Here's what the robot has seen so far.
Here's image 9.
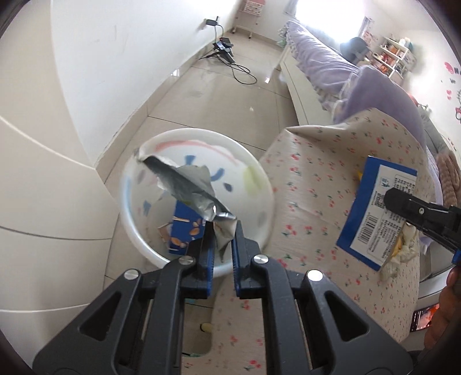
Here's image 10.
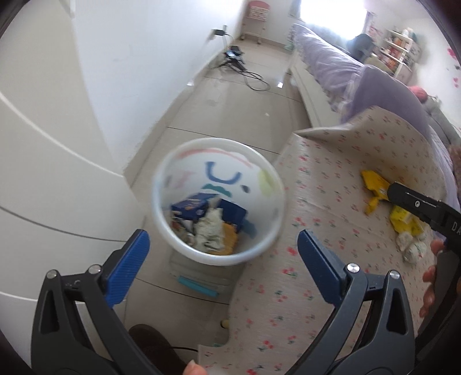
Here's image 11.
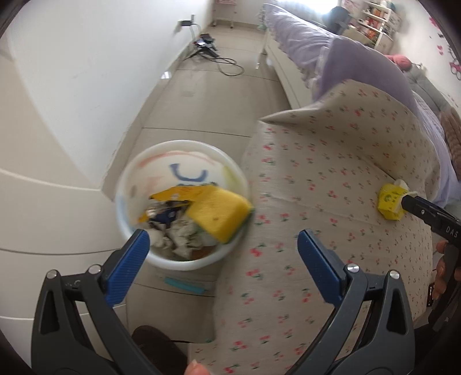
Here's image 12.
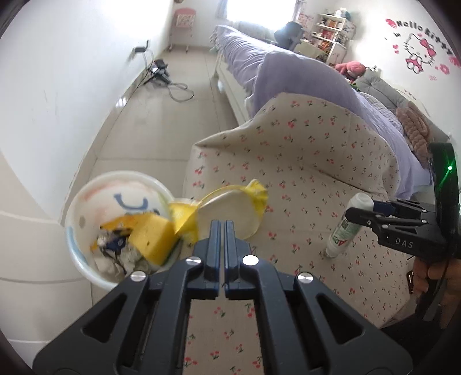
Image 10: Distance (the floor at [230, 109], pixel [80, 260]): 87cm
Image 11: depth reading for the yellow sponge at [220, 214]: 20cm
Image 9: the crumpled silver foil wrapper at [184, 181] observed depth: 9cm
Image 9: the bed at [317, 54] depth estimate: 58cm
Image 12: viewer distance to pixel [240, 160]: 32cm
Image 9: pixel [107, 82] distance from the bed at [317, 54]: 84cm
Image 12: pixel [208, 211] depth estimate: 18cm
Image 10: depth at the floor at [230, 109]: 86cm
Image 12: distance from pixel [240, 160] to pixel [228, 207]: 15cm
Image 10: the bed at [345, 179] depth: 27cm
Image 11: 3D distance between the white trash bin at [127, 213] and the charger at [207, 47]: 131cm
